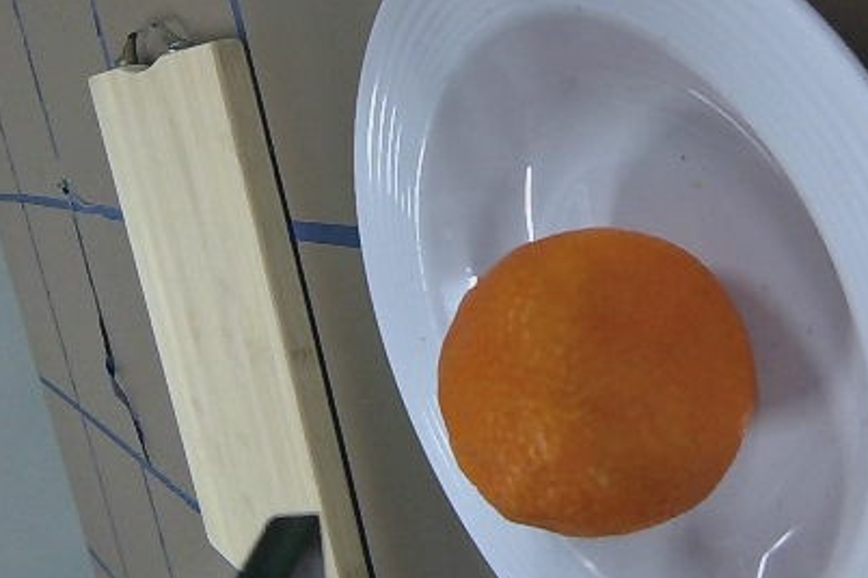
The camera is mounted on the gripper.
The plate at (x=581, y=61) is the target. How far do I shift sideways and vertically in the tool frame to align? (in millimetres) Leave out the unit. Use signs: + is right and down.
-4, -74
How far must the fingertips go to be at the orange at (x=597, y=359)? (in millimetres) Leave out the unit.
52
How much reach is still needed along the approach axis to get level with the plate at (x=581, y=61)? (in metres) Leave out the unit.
0.098
